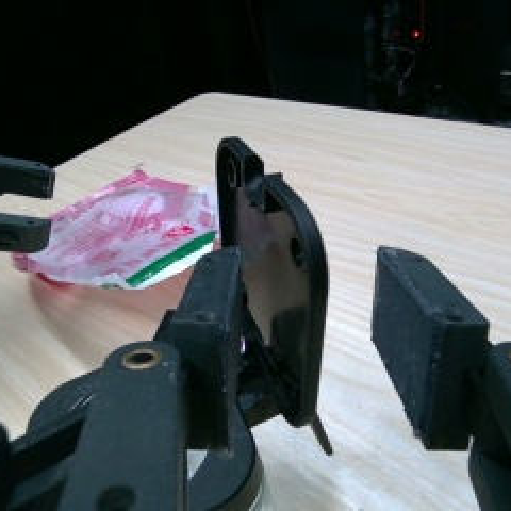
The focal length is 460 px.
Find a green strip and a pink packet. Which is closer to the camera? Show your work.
Green strip: at (205, 239), depth ≈ 30.5 cm
Pink packet: at (137, 231), depth ≈ 35.2 cm
Depths: 30.5 < 35.2
Closer: green strip
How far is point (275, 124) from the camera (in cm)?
56.2
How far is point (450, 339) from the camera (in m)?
0.073
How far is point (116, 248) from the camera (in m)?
0.337
